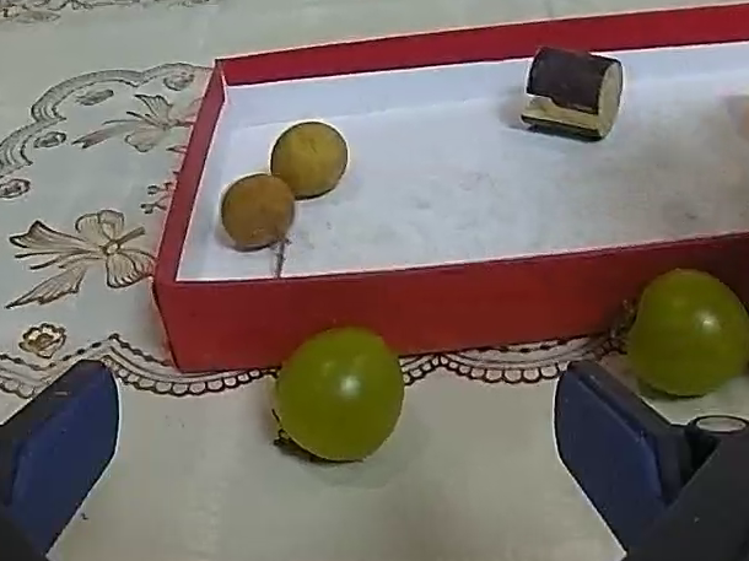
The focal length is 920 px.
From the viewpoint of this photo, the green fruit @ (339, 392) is 23 centimeters away.
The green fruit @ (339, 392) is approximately 3 centimeters in width.
